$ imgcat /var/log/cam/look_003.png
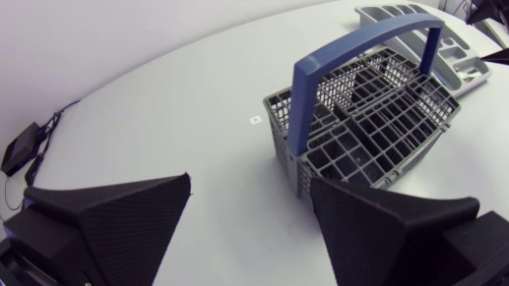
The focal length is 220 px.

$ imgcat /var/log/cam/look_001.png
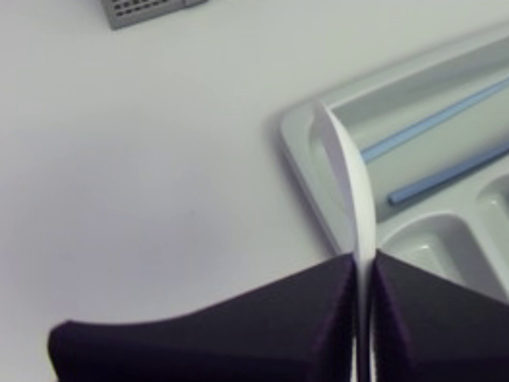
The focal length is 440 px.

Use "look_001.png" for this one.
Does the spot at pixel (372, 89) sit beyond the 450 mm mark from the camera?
nope

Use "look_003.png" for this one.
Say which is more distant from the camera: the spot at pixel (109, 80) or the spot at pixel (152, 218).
the spot at pixel (109, 80)

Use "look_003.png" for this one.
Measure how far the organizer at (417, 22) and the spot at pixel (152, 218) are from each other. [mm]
231 mm

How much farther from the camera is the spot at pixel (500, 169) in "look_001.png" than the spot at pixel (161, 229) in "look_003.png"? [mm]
144 mm

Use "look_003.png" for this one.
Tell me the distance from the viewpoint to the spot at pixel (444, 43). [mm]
366 mm

